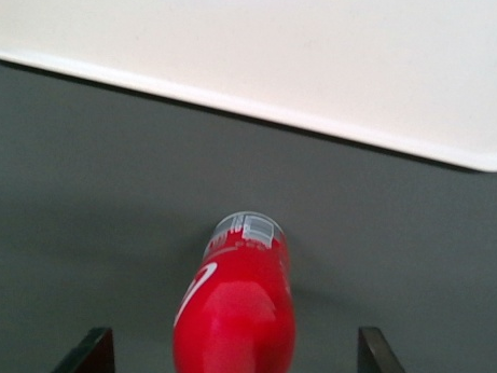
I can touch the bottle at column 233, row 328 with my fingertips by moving 0.1 cm to the right, 0.2 cm up and 0.2 cm forward.
